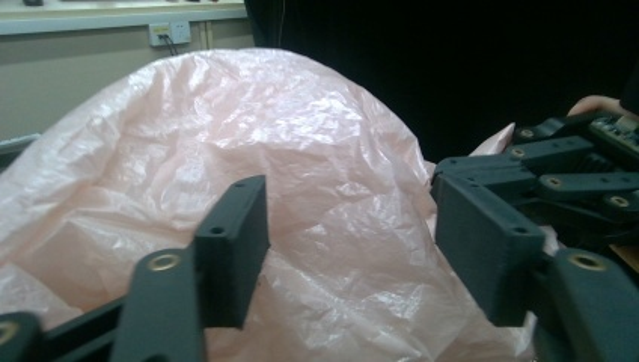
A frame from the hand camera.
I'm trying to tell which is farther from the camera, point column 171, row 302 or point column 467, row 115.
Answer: Point column 467, row 115.
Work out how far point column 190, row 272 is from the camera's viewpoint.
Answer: Approx. 6.3 centimeters.
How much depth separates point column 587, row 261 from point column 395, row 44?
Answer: Approx. 114.1 centimeters.
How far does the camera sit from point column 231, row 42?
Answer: Approx. 158.5 centimeters.
